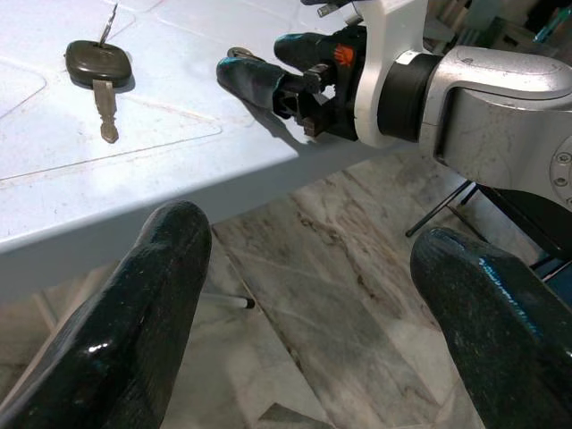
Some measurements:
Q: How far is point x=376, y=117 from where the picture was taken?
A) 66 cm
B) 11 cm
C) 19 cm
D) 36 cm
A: C
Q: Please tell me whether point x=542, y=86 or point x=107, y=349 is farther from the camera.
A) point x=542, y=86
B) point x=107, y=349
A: A
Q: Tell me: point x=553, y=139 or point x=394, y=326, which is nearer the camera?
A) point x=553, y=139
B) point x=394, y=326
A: A
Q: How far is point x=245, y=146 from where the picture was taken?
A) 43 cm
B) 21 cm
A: B
